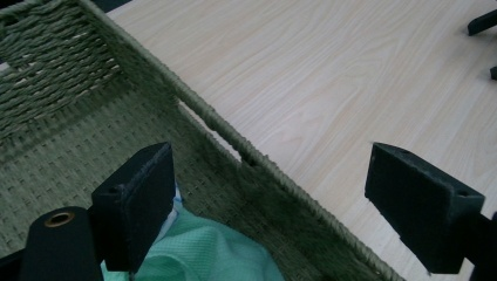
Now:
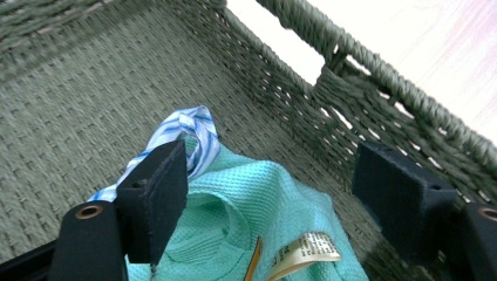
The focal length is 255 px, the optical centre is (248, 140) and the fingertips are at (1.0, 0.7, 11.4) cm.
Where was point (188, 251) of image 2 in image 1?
out of view
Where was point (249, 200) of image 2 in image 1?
[196, 259]
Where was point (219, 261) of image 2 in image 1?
out of view
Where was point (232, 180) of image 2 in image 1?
[182, 245]
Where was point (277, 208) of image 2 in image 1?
[212, 266]
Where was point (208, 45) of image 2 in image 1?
[174, 121]
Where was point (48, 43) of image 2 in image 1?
[42, 127]
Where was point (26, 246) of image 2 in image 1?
out of view
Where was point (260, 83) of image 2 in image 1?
[212, 156]
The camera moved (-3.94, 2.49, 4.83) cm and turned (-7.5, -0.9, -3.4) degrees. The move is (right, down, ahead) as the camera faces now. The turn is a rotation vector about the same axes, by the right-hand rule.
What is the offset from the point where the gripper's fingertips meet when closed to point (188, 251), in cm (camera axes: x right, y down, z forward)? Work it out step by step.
Same point in image 1: out of view, so can't triangulate
Estimated depth ≈ 16.9 cm
Right of the camera = (x - centre x) × depth / focal length = (188 - 248) × 16.9 / 255 = -4.0 cm
Down from the camera = (y - centre y) × depth / focal length = (251 - 140) × 16.9 / 255 = 7.4 cm
Offset = (right, down, depth) - fingertips = (-4.0, 7.4, 16.9) - (1.0, 0.7, 11.4) = (-5.0, 6.7, 5.5) cm
Between the fingers? no
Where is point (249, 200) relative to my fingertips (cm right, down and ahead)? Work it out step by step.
Same point in image 1: (196, 259)
Lens distortion: small
Without the rotation = (196, 259) rotated by (7.5, 0.9, 3.4) degrees = (197, 217)
Disparity in x = 197 - 249 = -52 px
Pixels from centre = 197 - 248 = -51 px
Depth = (focal length × move right - pixels from centre × move ahead) / disparity = (255 × (-3.94) - (-51) × 4.83) / (-52) = (-1004.7 - (-246.33)) / (-52) = -758.37 / (-52) = 14.6 cm
Right of the camera = (x - centre x) × depth / focal length = (249 - 248) × 14.6 / 255 = 0.1 cm
Down from the camera = (y - centre y) × depth / focal length = (200 - 140) × 14.6 / 255 = 3.4 cm
Offset = (right, down, depth) - fingertips = (0.1, 3.4, 14.6) - (1.0, 0.7, 11.4) = (-0.9, 2.7, 3.2) cm
Between the fingers? no
